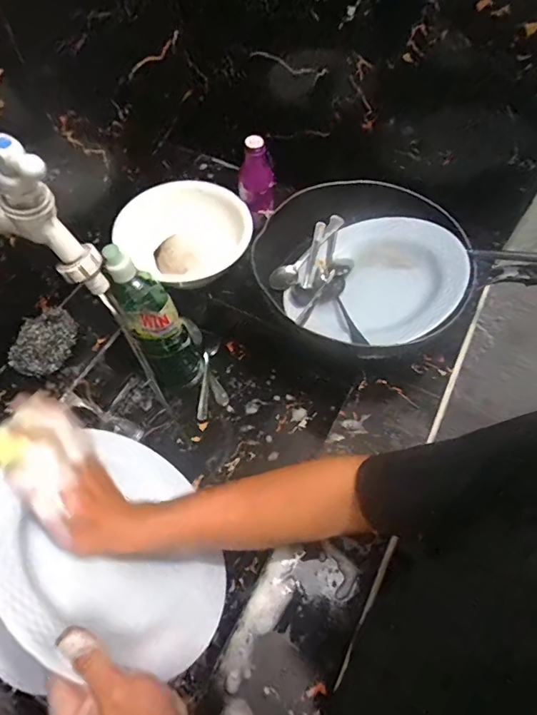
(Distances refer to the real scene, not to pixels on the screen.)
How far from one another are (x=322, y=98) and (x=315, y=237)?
19.4cm

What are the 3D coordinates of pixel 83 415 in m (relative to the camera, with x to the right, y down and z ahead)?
(-0.293, 0.092, 0.711)

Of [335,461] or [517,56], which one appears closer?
[335,461]

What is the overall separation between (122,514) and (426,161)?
61.8 centimetres

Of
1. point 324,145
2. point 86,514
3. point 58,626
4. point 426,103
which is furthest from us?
point 324,145

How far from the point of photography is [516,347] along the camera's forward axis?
2.751 feet

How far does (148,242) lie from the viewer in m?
0.768

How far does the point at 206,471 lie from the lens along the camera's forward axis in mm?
653

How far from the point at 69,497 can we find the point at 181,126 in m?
0.665

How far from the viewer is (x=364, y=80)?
1.943 feet

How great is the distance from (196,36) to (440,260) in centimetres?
49.0

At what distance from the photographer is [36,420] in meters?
0.418

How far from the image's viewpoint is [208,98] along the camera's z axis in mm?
739

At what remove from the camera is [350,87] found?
608mm

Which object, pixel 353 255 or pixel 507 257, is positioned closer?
pixel 507 257

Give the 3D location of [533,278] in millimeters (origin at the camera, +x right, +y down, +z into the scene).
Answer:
(327, -97, 554)

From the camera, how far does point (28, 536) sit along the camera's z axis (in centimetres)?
39.1

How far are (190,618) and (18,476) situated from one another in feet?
0.697

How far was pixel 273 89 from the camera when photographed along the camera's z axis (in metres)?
0.672

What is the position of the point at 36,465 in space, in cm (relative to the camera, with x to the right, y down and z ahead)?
(-20.9, 9.7, 40.3)

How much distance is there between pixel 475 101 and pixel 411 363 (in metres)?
0.353

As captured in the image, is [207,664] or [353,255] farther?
[353,255]

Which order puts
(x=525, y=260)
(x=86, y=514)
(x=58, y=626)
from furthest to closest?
(x=525, y=260) → (x=86, y=514) → (x=58, y=626)
